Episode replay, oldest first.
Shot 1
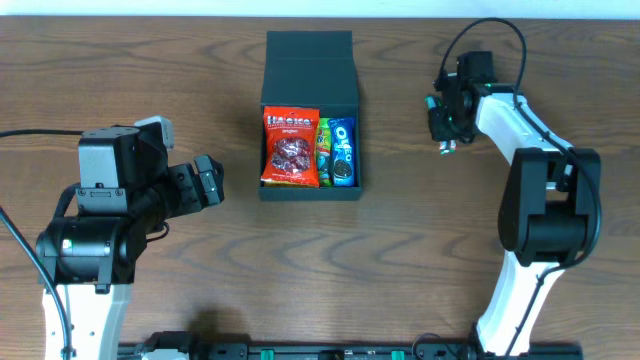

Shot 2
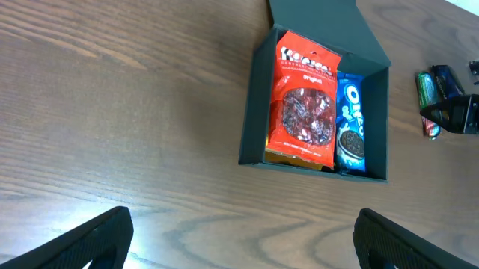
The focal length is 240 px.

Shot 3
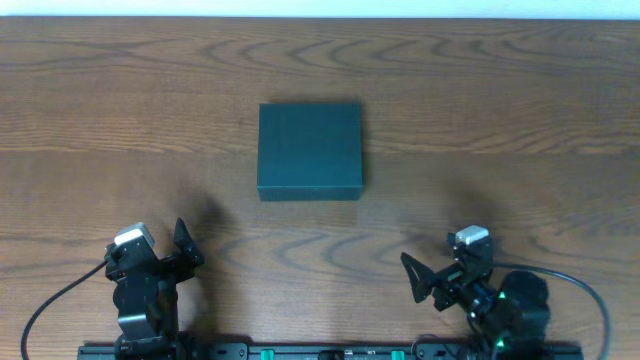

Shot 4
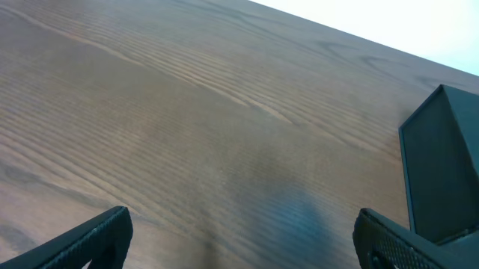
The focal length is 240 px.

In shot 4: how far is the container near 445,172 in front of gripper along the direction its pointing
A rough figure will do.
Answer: 12 cm
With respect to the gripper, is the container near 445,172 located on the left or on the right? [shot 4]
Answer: right
